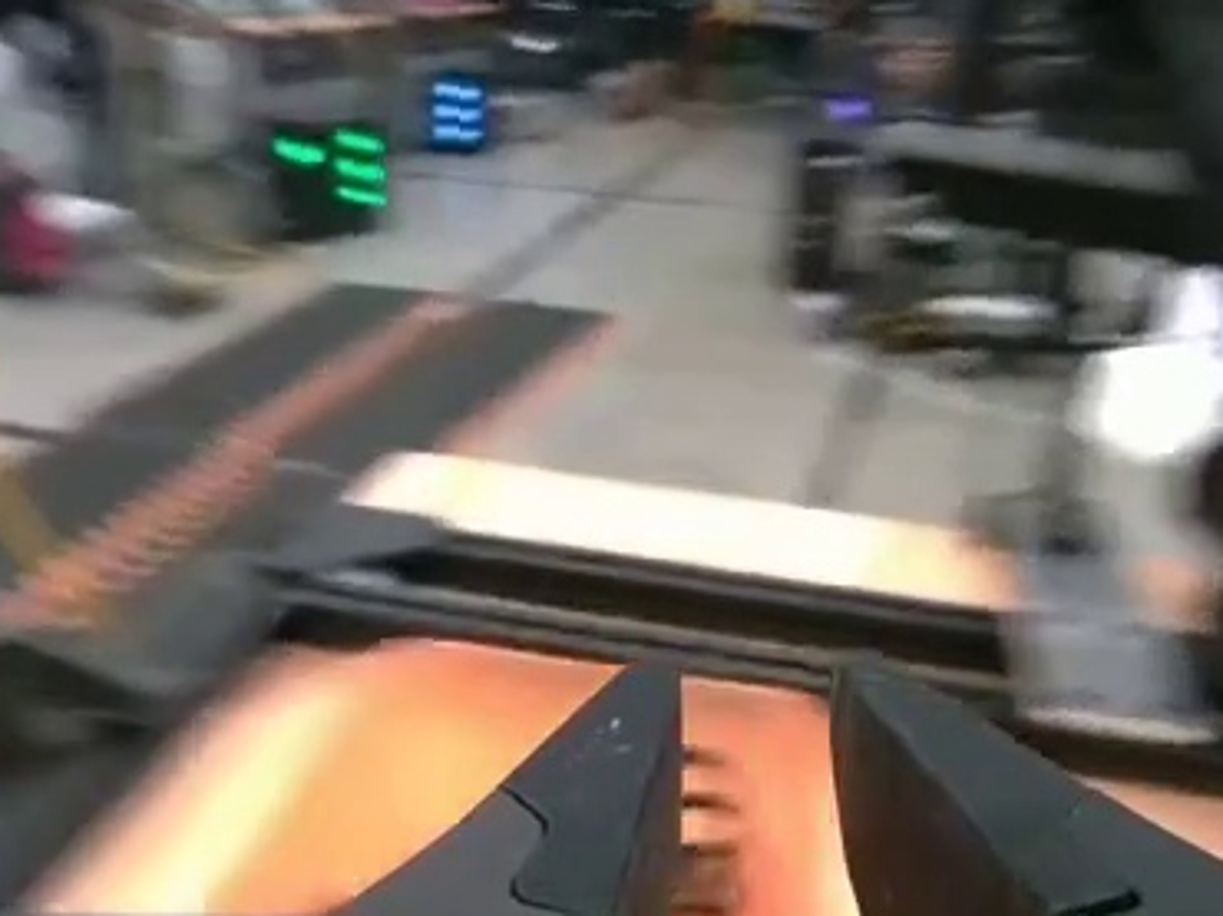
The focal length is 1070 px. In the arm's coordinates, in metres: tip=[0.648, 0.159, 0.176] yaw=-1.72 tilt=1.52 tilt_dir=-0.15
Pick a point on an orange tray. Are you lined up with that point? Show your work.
Orange tray: pixel (352, 788)
Spot straight below the gripper: below the image
Error right in the image ≈ -0.083 m
Error up in the image ≈ 0.136 m
Image right, in the arm's axes = (cos(yaw), sin(yaw)) = (cos(-1.72), sin(-1.72)) = (-0.149, -0.989)
Image up, in the arm's axes = (-sin(yaw), cos(yaw)) = (0.989, -0.149)
Move = error right * image right + error up * image up = -0.083 * (-0.149, -0.989) + 0.136 * (0.989, -0.149) = (0.147, 0.062) m
Target = tip + move = (0.648, 0.159) + (0.147, 0.062) = (0.795, 0.221) m
Distance to move = sqrt(0.147^2 + 0.062^2) = 0.160 m
Lined up (within 0.02 m)? 0.160 >= 0.02, so no
